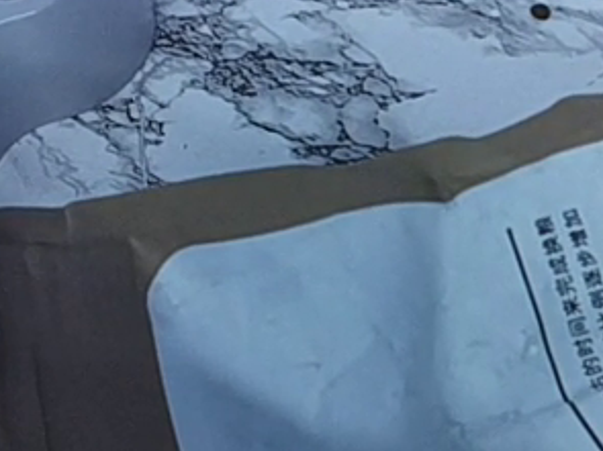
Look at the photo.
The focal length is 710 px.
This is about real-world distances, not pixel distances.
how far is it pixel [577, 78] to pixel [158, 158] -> 6.8 inches.
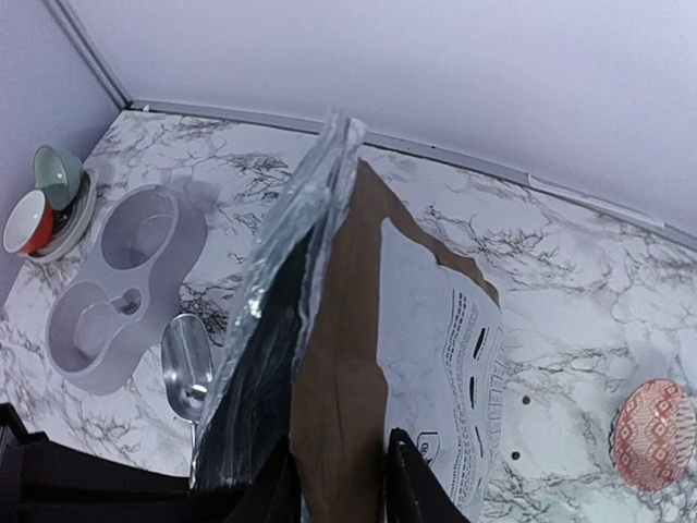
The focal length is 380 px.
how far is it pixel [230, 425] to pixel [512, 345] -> 14.1 inches.
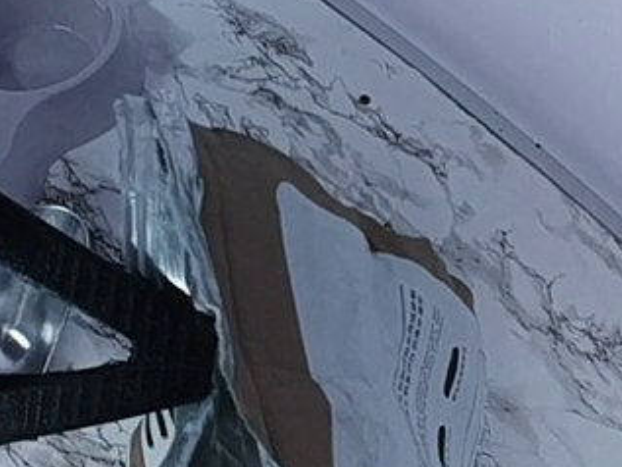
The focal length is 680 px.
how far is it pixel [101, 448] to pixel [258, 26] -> 14.2 inches.
